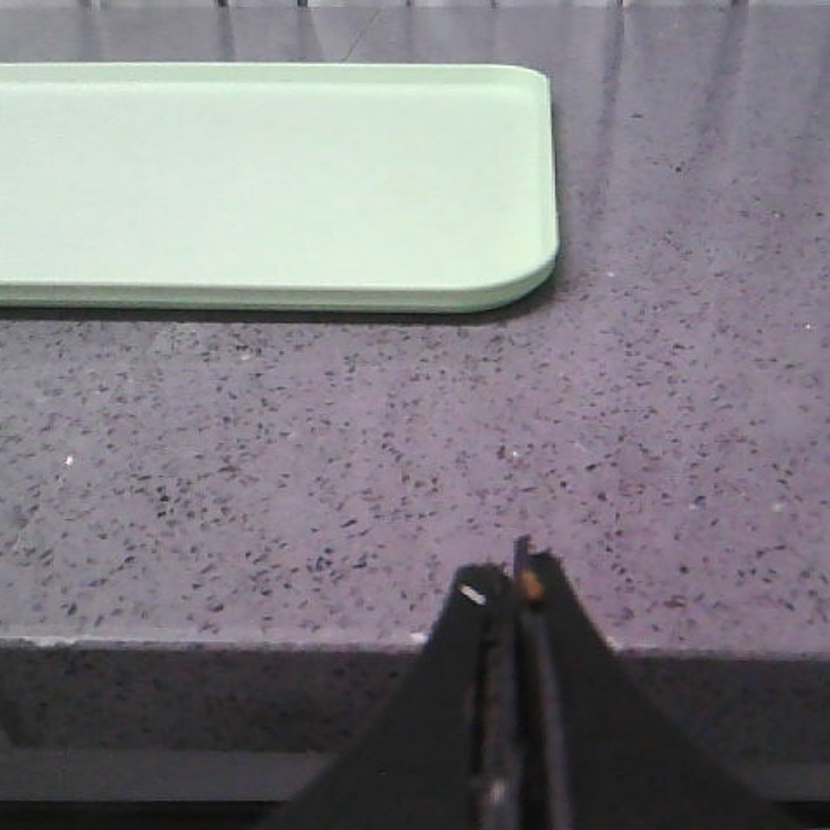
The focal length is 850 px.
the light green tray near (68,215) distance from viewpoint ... 33.6cm
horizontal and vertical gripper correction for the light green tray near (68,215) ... left 17.2cm and up 1.9cm
